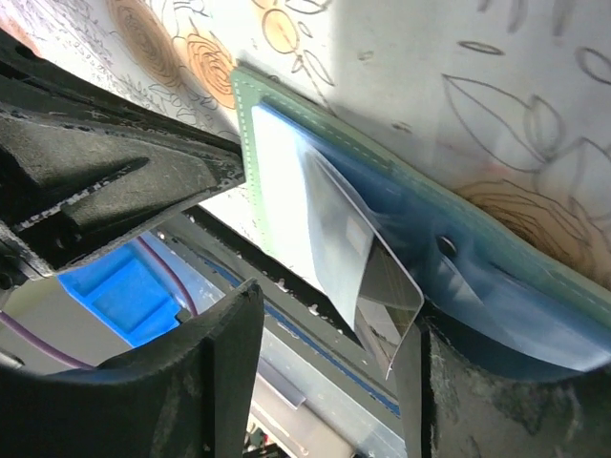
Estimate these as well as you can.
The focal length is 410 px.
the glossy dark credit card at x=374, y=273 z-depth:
0.122m
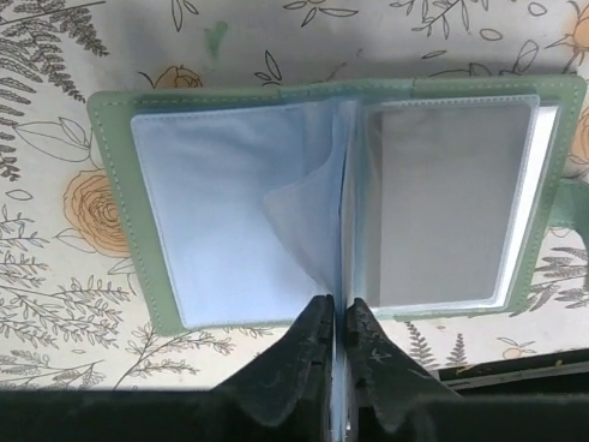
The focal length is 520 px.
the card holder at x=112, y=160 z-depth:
0.194m
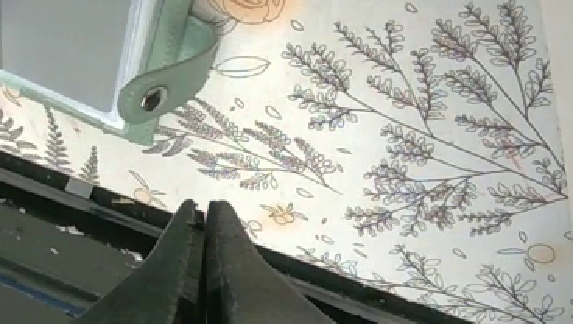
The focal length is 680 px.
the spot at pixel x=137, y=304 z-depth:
0.088m
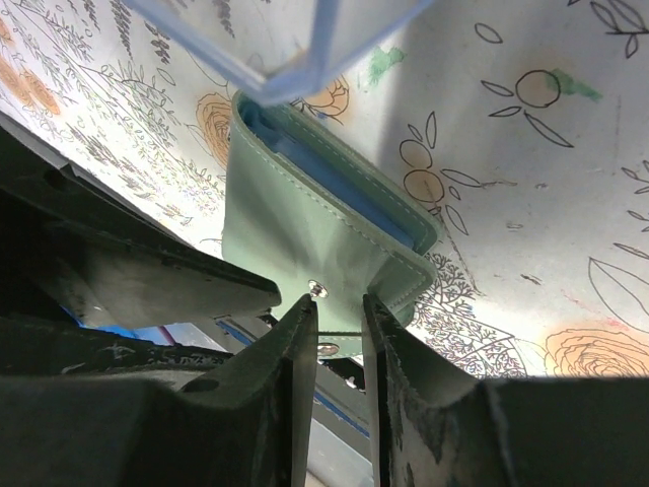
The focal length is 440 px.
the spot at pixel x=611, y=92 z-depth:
0.077m
